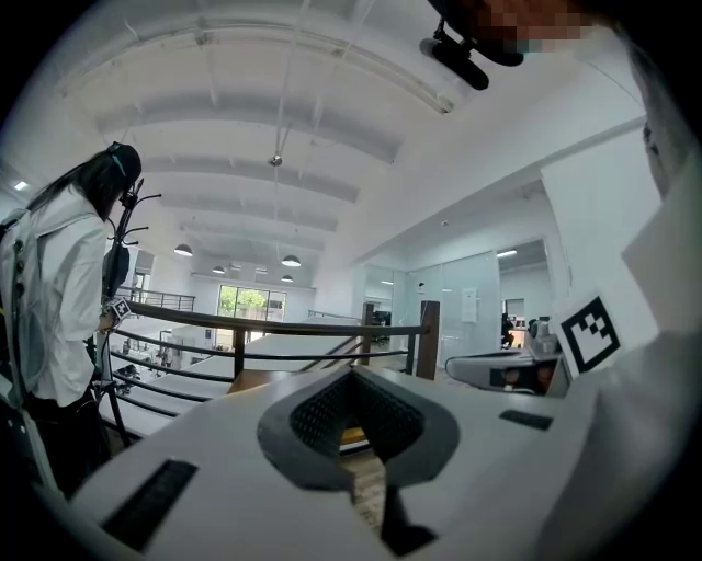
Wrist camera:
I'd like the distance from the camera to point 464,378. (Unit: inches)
The camera is 6.1 in from point 464,378.
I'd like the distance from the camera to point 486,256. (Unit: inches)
The camera is 108.8 in from point 486,256.
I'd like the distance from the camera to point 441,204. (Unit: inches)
The camera is 60.0 in from point 441,204.
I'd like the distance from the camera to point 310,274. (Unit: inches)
The camera is 279.1 in from point 310,274.
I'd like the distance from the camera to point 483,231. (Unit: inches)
The camera is 107.6 in from point 483,231.
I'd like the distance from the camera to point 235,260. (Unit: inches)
The camera is 252.2 in from point 235,260.
